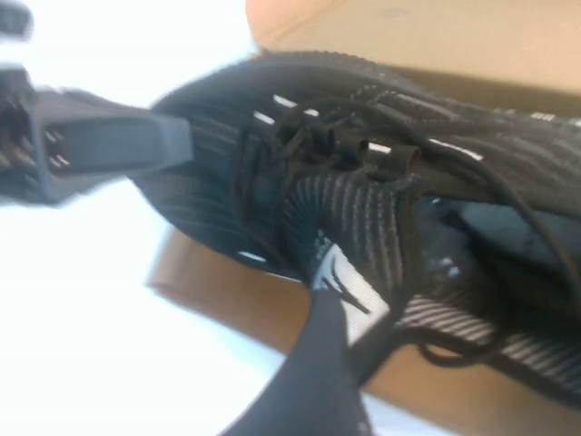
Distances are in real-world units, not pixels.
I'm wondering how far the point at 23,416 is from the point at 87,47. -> About 46.9 cm
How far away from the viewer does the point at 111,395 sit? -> About 54.3 cm
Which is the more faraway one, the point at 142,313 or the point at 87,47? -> The point at 87,47
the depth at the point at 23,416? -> About 58.5 cm
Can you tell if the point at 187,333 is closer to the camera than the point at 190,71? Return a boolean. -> True
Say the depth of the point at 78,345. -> About 58.2 cm
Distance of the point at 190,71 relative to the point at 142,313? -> About 28.6 cm
